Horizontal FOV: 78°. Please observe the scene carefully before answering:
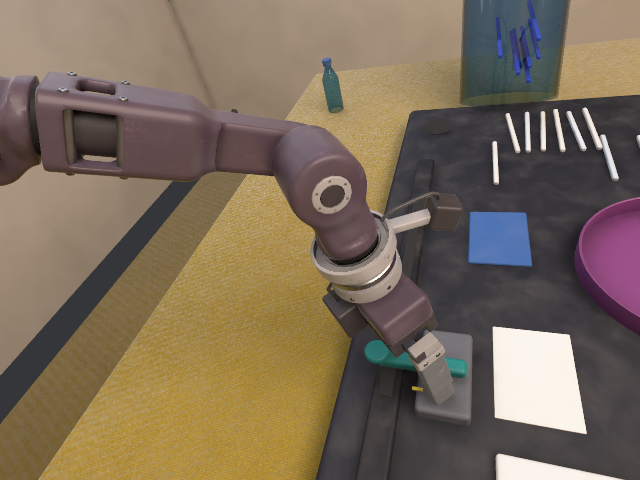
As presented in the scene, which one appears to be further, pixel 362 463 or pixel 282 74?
pixel 282 74

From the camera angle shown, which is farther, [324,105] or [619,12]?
[619,12]

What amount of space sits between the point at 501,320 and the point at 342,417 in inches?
8.78

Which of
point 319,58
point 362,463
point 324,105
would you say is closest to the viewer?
point 362,463

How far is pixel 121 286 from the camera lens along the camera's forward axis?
188.8cm

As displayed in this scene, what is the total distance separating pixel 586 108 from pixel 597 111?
0.021 m

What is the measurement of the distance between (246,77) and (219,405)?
2.546 meters

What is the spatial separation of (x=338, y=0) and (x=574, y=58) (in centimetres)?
154.5

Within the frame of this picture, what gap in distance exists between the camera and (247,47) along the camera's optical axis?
8.254 ft

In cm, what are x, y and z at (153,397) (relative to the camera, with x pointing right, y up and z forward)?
(-23.6, -22.3, 55.5)

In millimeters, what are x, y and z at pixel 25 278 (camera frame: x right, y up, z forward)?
(-1289, -169, 1716)

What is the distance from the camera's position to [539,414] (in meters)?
0.390

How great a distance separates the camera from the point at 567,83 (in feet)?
3.084

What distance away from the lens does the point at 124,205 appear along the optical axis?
2197mm

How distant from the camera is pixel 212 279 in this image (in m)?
0.707

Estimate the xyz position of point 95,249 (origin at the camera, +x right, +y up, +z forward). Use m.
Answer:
(-1.166, -0.049, 2.036)

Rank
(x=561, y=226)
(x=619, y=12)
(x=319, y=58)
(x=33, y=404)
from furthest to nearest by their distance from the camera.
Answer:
(x=319, y=58) > (x=619, y=12) > (x=33, y=404) > (x=561, y=226)

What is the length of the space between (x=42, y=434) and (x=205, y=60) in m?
2.303

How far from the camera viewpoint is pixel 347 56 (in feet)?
7.810

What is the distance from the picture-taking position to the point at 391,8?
2135 millimetres

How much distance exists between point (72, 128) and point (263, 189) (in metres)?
0.663

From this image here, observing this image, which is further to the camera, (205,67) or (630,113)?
(205,67)

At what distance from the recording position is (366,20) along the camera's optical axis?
7.256 ft
